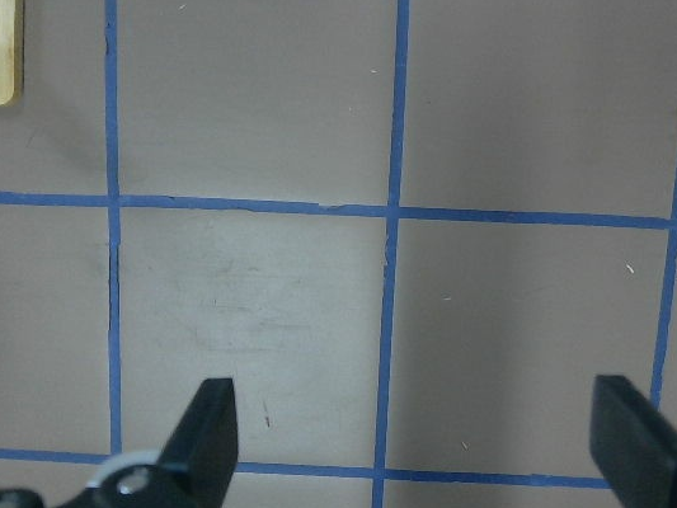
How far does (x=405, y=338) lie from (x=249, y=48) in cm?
27.8

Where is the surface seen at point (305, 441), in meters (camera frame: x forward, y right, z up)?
(0.540, -0.029, -0.169)

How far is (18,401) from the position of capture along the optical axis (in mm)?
553

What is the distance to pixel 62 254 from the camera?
530mm

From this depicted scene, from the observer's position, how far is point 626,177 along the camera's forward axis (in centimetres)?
48.7

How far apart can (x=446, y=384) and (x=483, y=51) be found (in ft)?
0.939

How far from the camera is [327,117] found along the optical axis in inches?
19.56

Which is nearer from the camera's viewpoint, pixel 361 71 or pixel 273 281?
pixel 361 71

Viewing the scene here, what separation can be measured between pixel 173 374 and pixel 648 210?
0.436 metres

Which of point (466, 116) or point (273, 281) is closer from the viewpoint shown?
point (466, 116)

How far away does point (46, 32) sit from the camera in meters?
0.502

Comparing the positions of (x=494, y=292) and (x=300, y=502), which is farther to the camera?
(x=300, y=502)

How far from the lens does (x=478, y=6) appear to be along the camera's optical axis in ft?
1.559

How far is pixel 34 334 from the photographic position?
0.542m

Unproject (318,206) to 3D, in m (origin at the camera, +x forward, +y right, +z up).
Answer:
(0.508, -0.017, 0.041)

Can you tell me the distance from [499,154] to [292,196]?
178 mm

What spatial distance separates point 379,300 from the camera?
51.7cm

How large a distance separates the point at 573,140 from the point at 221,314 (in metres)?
0.335

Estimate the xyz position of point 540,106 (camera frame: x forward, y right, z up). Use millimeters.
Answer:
(483, 167, 123)

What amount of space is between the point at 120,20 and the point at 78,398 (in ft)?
1.085

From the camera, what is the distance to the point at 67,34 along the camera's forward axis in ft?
1.645
